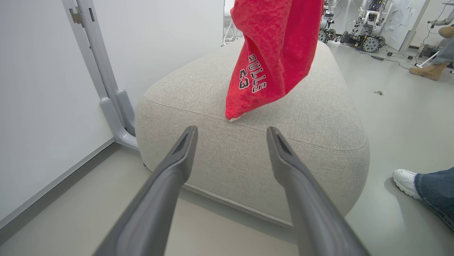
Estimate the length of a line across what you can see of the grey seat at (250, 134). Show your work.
Real size ≈ 52.8 cm
Edges: (136, 137), (366, 132)
Size in the image = √((366 - 136)² + (137 - 132)²) = 230 px
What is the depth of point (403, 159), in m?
0.73
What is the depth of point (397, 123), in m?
0.96
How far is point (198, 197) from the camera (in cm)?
55.2
